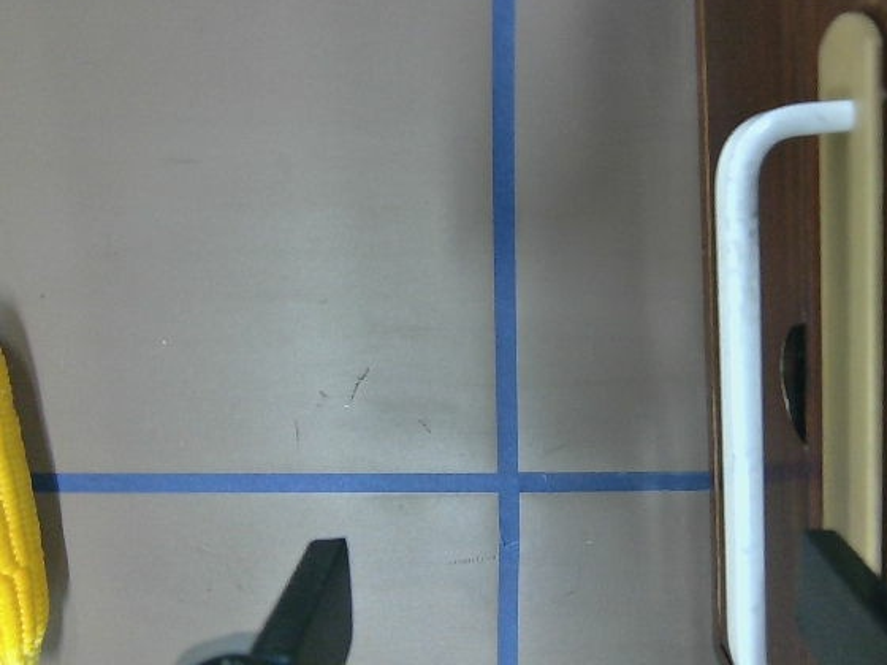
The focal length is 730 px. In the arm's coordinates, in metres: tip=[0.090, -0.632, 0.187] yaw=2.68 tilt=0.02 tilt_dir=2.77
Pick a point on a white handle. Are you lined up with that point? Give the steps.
White handle: pixel (734, 379)
Going straight down, the gripper lands at: (531, 363)
Offset right in the image ~ 0.047 m
Offset up in the image ~ 0.029 m, after correcting for the viewing angle (in raw pixels, the point is below the landing spot)
Image right, in the arm's axes = (cos(yaw), sin(yaw)) = (cos(2.68), sin(2.68)) = (-0.895, 0.445)
Image up, in the arm's axes = (-sin(yaw), cos(yaw)) = (-0.445, -0.895)
Move = offset right * image right + offset up * image up = 0.047 * (-0.895, 0.445) + 0.029 * (-0.445, -0.895) = (-0.055, -0.005) m
New position = tip + move = (0.090, -0.632) + (-0.055, -0.005) = (0.035, -0.637) m
Length of the move = sqrt((-0.055)**2 + (-0.005)**2) = 0.055 m
Lined up (within 0.02 m)? 0.055 >= 0.02, so no
